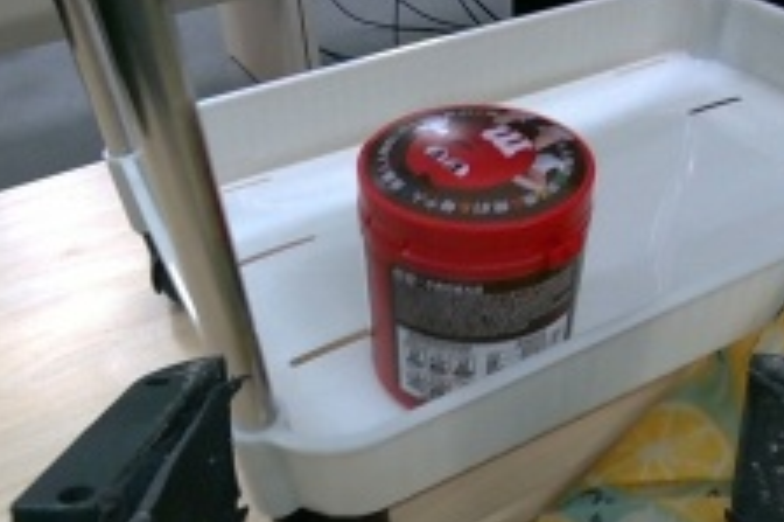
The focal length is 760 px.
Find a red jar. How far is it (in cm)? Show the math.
Position in the image: (481, 243)
Endpoints: (370, 263), (583, 244)
Apparent span = sqrt((583 - 370)^2 + (263 - 244)^2) = 214 px
Actual span ≈ 5.6 cm
Distance = focal length * actual span / apparent span = 760 * 5.6 / 214 = 19.9 cm
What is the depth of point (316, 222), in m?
0.320
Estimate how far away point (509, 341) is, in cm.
20.8
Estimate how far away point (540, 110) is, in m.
0.389
